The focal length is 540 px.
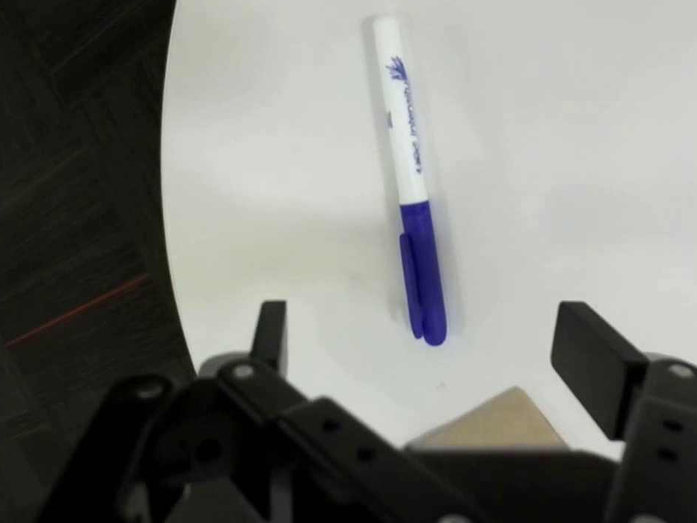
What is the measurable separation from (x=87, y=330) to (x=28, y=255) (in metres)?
0.28

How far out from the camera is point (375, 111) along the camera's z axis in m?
0.23

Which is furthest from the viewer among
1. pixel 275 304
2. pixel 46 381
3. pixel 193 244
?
pixel 46 381

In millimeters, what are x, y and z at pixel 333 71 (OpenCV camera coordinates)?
(-6, -79, 227)

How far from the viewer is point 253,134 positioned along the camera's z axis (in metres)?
0.24

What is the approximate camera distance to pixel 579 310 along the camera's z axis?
0.499 feet

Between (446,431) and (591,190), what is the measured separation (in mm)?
123

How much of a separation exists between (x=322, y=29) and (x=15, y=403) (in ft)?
6.36

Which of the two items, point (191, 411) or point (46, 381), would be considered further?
point (46, 381)

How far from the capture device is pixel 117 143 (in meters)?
1.32

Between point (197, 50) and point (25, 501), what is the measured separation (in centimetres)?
215.6

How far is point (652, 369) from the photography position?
0.12 metres

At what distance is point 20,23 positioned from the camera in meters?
1.33

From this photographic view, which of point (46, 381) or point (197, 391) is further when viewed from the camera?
point (46, 381)

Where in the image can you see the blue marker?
(424, 273)

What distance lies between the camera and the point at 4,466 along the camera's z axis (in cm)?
185.0

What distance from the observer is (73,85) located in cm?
132.2

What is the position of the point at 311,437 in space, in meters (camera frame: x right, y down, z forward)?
(-0.006, 0.029, 0.089)

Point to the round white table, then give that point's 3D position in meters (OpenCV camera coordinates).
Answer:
(581, 143), at (0.085, -0.043, 0.204)
